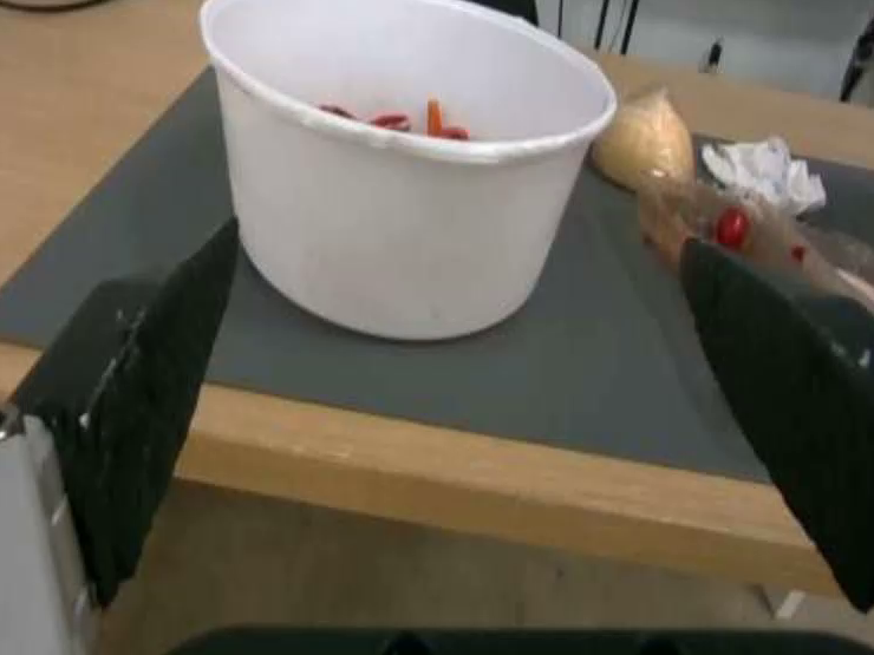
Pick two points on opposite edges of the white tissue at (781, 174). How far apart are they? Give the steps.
Real span ≈ 10.8 cm
Edges: (704, 146), (823, 190)
Apparent span = √((823 - 704)² + (190 - 146)²) = 127 px
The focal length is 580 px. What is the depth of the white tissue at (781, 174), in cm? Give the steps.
Distance from the camera = focal length × real span / apparent span = 580 × 10.8 / 127 = 49.3 cm
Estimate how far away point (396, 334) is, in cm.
28.1
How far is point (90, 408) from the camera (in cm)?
7.5
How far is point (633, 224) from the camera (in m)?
0.42
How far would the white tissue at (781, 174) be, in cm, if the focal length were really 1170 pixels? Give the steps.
Distance from the camera = focal length × real span / apparent span = 1170 × 10.8 / 127 = 99.5 cm
